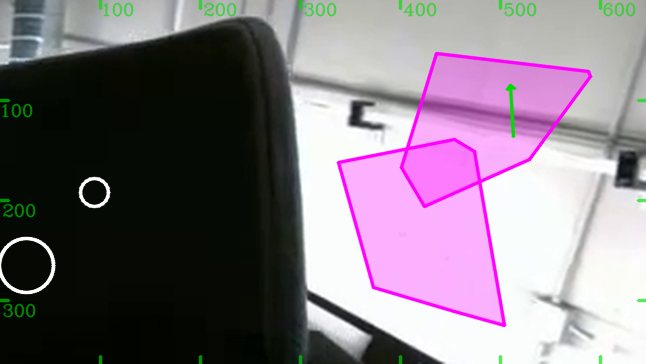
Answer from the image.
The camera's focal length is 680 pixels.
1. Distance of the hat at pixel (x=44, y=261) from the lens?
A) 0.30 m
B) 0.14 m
B
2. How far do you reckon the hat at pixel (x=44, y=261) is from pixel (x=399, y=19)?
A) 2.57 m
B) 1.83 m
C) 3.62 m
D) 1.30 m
A
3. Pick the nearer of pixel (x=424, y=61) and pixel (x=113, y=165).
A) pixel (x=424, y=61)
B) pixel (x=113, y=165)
B
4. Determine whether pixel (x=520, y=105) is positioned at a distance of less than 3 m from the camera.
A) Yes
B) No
A
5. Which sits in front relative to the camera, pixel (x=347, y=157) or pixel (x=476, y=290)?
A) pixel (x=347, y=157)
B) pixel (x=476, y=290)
B
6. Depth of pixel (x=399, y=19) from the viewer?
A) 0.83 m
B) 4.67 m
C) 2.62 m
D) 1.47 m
C
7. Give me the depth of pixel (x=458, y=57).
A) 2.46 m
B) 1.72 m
A
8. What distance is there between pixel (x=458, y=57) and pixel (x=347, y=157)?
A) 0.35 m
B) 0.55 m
B
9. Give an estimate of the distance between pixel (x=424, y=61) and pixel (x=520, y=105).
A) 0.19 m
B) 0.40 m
B
